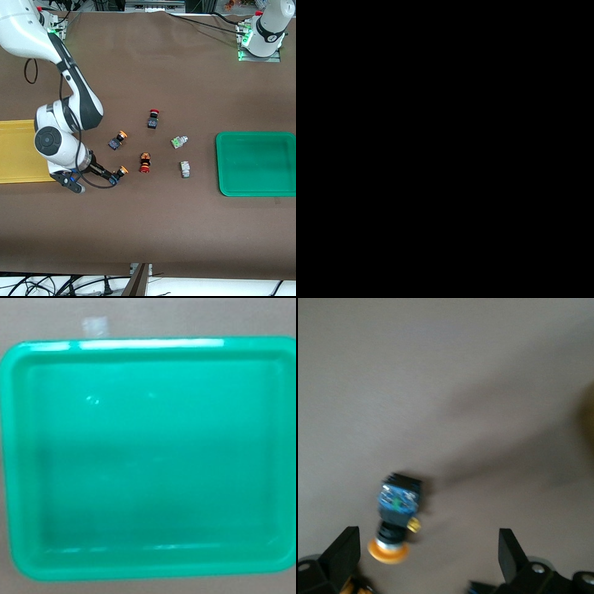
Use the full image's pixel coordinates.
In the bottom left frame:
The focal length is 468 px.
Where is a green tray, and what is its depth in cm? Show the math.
Position in the image: (159, 457)
Edges: (155, 339), (159, 577)
Size in the image = sqrt((159 - 155)^2 + (577 - 339)^2) = 238 px
Physical size ≈ 26.2 cm
Depth = focal length * physical size / size in the image = 468 * 26.2 / 238 = 51.5 cm
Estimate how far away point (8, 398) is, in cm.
47.9
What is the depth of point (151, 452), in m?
0.527
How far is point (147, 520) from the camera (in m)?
0.542
